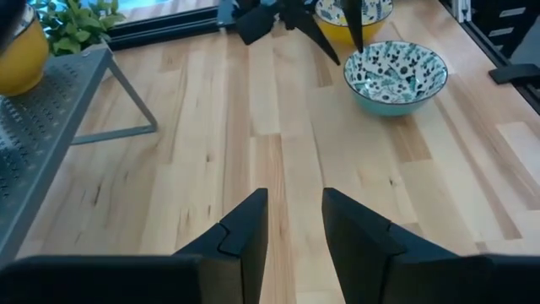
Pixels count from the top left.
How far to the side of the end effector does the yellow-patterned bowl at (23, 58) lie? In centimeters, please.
24.4 cm to the left

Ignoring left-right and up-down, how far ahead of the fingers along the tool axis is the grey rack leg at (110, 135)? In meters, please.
0.315 m

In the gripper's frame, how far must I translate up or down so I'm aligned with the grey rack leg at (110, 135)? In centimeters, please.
6.2 cm down

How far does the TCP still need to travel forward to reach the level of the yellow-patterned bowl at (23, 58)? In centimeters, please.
17.2 cm

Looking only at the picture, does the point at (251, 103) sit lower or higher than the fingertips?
higher

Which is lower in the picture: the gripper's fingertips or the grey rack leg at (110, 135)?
the gripper's fingertips

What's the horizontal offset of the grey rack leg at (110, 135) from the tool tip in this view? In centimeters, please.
26.6 cm to the left

